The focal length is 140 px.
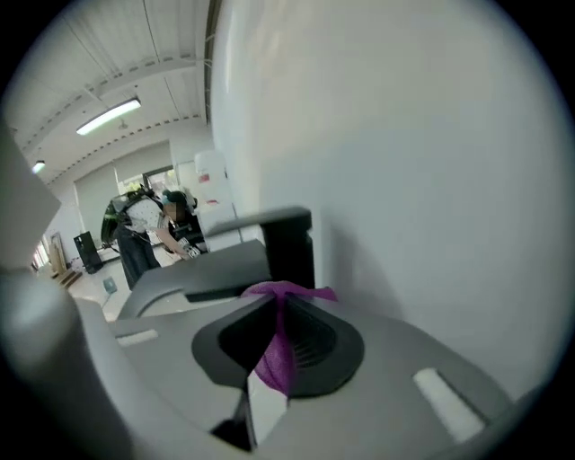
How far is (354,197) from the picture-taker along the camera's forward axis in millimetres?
114

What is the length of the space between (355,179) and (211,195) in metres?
1.221

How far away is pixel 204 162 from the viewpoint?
0.927 m

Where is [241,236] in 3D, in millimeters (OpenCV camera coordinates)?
(-451, 89, 1260)

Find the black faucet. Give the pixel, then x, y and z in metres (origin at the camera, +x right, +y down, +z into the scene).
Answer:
[288,240], at (0.001, 0.013, 0.140)

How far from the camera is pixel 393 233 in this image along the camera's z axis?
0.089m

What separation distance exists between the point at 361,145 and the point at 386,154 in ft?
0.075

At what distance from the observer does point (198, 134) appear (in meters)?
2.562

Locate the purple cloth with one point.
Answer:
[277,338]

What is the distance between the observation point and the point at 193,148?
2.629 meters

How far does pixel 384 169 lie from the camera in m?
0.082

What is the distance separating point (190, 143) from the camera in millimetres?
2562

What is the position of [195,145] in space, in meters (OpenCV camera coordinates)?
(-2.254, -1.978, 2.626)

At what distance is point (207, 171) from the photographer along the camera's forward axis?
3.176ft
